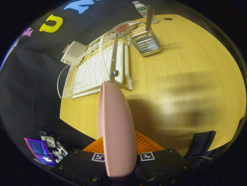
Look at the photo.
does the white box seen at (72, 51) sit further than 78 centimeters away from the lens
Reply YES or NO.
NO

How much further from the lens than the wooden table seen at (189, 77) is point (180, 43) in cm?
The distance from the camera to point (180, 43) exceeds that to the wooden table seen at (189, 77) by 2.5 centimeters.

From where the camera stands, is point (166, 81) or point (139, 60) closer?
Comparing how far point (166, 81) and point (139, 60) are from the camera, the nearer is point (166, 81).

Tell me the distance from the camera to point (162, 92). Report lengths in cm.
The image puts point (162, 92) at a depth of 18.1 centimeters.

